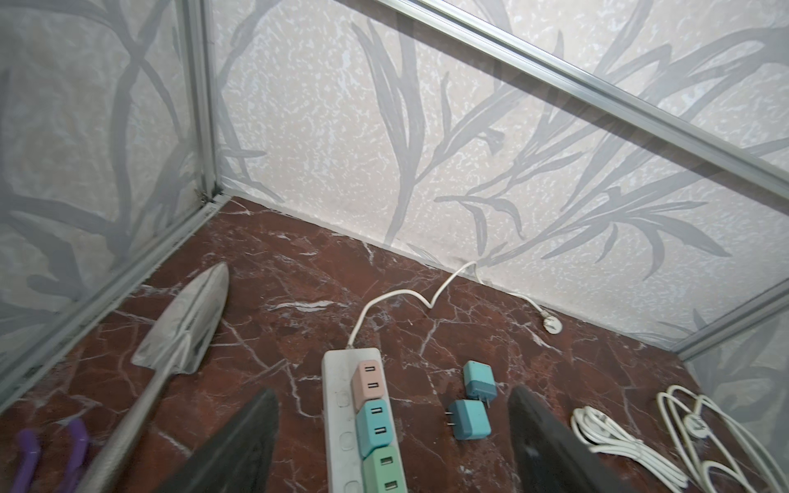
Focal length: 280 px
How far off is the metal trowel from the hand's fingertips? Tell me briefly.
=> Approximately 14.0 inches.
